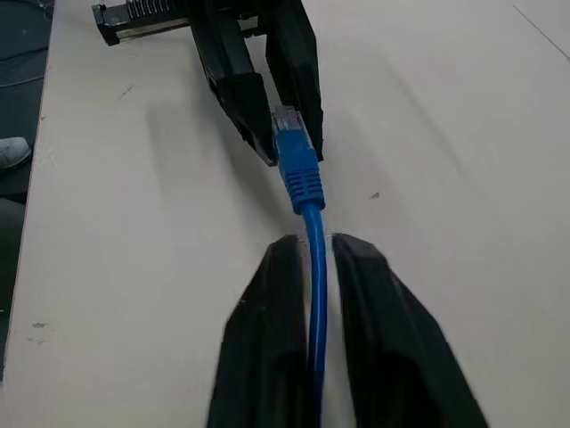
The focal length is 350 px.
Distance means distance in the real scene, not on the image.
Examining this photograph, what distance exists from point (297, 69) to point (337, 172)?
0.069m

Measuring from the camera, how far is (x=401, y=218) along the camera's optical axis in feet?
0.585

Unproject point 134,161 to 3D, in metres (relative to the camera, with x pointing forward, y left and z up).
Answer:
(0.178, 0.074, 0.027)

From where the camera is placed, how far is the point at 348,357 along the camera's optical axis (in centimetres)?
7.6

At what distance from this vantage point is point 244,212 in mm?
170

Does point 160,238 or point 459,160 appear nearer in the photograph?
point 160,238

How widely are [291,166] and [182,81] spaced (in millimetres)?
132

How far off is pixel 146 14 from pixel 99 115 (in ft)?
0.223

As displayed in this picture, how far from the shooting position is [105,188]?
16.9 centimetres

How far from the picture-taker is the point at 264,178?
0.593 ft

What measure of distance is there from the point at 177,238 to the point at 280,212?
0.050 metres

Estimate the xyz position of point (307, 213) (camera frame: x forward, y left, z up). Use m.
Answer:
(0.105, -0.008, 0.000)

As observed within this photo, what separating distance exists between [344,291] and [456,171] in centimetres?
15.3

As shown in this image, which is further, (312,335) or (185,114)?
(185,114)

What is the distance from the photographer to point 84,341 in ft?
0.441

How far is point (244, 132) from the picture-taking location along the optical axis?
0.447 ft

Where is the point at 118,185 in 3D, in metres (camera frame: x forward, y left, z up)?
(0.170, 0.079, 0.014)

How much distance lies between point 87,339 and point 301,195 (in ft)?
0.333

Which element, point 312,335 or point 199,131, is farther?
point 199,131

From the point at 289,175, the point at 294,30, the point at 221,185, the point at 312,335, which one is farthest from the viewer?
the point at 221,185

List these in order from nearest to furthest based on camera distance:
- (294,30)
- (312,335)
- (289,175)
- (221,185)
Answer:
1. (312,335)
2. (289,175)
3. (294,30)
4. (221,185)

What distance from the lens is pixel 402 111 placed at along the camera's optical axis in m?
0.218

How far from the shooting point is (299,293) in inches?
2.82
